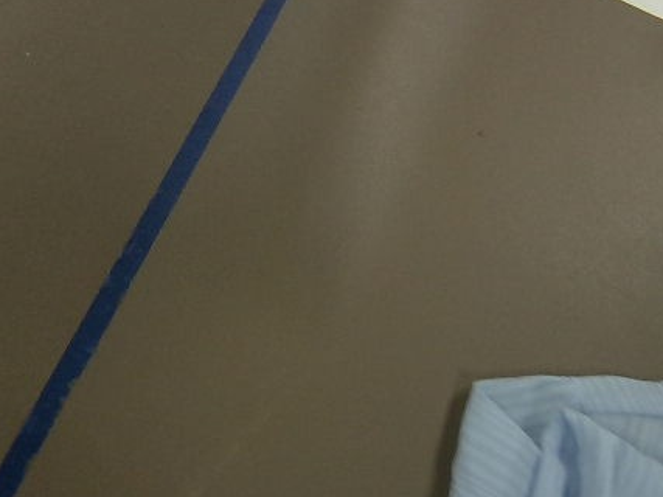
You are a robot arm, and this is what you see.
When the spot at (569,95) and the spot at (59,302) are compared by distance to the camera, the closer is the spot at (59,302).
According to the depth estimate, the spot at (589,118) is 36.4 cm from the camera.
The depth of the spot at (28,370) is 28.8 cm.
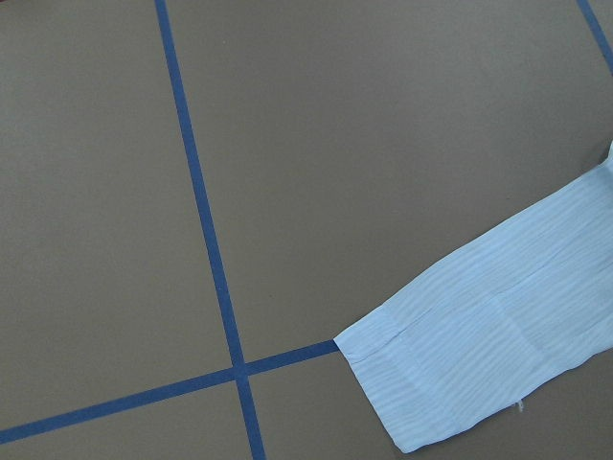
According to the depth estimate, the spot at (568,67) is 41.4 cm from the camera.
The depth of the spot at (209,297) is 36.7 cm.
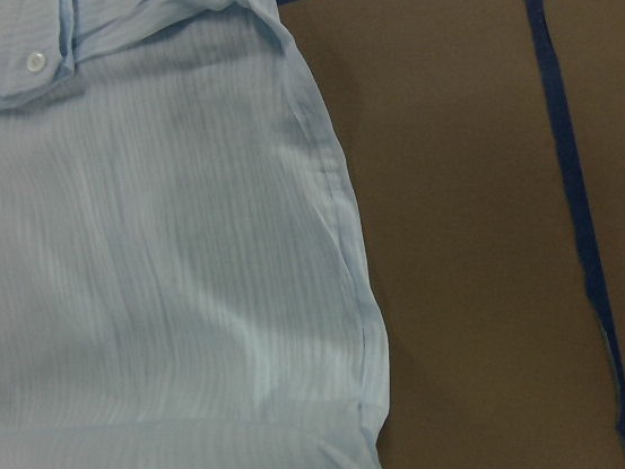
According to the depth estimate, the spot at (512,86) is 26.0 cm from the camera.
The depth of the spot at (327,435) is 25.1 cm.
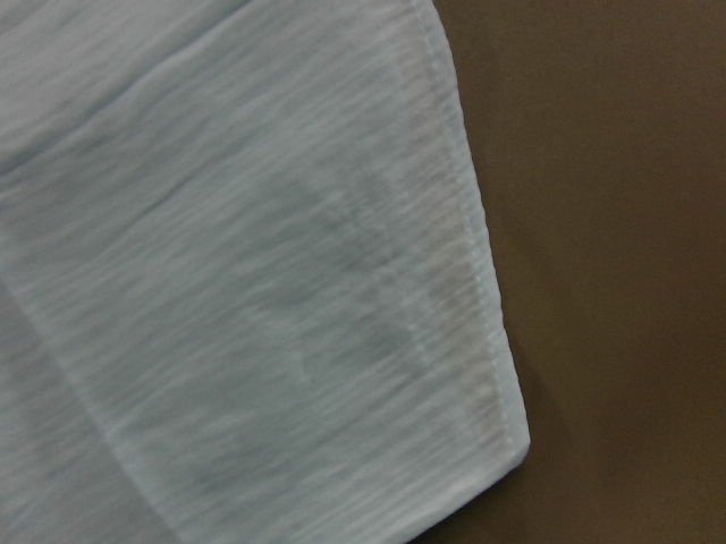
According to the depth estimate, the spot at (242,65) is 15.9 cm from the camera.
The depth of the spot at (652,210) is 15.9 cm.
